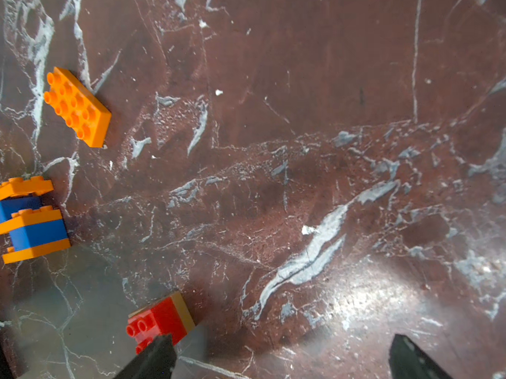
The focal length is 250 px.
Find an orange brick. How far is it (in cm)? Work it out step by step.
Pixel: (85, 115)
Opposite edges: (47, 77), (104, 135)
Size in the image = √((104 − 47)² + (135 − 77)²) = 81 px
Actual size ≈ 6.6 cm
Depth = focal length × actual size / size in the image = 250 × 6.6 / 81 = 20.4 cm
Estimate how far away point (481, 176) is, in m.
0.115
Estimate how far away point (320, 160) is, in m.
0.144
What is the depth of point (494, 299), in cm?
12.1
